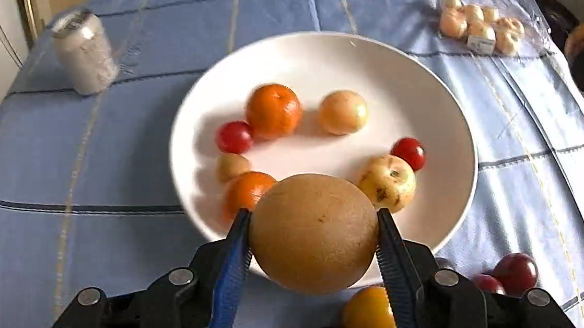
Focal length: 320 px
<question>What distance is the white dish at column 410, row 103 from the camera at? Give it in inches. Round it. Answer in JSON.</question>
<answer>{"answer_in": 12}</answer>
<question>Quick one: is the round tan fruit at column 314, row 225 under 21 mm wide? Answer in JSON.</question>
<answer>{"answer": false}</answer>
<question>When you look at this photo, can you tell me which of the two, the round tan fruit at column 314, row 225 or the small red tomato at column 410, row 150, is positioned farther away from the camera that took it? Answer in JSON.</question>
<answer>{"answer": "small red tomato"}</answer>
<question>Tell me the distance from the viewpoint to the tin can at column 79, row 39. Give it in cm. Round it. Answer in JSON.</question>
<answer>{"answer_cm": 26}</answer>
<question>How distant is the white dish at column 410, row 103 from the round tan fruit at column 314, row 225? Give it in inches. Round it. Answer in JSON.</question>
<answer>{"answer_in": 9}</answer>
